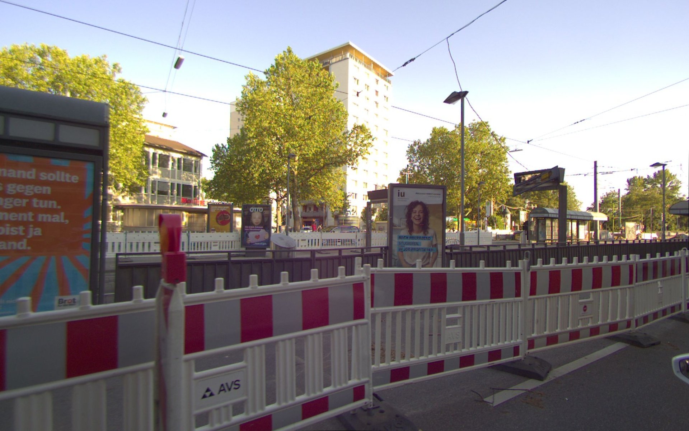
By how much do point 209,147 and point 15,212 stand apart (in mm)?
41492

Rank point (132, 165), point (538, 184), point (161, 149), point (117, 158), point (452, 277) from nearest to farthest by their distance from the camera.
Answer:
1. point (452, 277)
2. point (538, 184)
3. point (117, 158)
4. point (132, 165)
5. point (161, 149)

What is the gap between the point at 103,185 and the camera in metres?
4.44

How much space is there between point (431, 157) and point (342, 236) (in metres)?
41.4

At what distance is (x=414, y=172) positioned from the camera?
60052 millimetres

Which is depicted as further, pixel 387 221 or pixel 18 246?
pixel 387 221

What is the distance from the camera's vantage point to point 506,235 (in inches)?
1543

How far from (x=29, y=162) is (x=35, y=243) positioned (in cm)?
88

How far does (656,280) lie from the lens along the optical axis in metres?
5.43

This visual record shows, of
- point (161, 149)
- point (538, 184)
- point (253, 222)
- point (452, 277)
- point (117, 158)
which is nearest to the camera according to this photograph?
point (452, 277)

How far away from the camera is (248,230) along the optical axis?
1557 centimetres

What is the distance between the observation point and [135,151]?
35.1 meters

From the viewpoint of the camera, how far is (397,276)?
306 inches

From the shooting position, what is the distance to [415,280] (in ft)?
25.9

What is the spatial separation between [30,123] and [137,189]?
136ft

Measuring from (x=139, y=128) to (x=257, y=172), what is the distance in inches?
544

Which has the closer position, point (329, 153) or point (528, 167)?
point (528, 167)

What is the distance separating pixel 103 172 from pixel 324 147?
3917cm

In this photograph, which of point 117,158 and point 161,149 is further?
point 161,149

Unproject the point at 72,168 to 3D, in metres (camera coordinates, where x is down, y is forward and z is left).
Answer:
(-0.56, 4.16, 3.23)

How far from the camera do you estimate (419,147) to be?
56937 millimetres

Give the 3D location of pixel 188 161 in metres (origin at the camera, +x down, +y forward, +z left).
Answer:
(-8.70, 56.10, 25.12)

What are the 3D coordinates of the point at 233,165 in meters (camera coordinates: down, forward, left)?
(-6.39, 44.50, 14.32)
